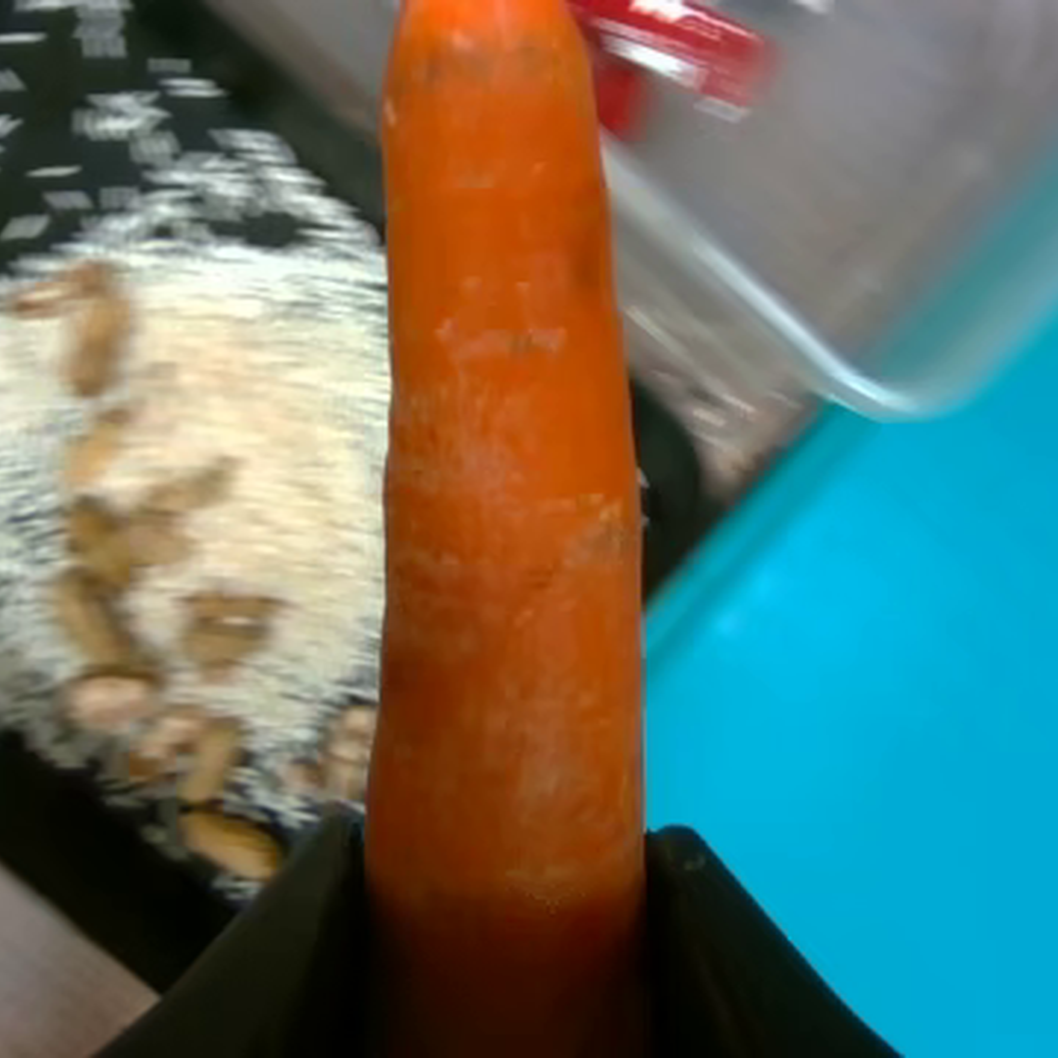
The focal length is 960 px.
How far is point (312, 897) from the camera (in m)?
0.07
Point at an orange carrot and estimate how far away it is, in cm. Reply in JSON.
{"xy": [509, 736], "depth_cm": 7.7}
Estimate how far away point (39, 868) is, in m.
0.25
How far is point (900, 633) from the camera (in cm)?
27.6
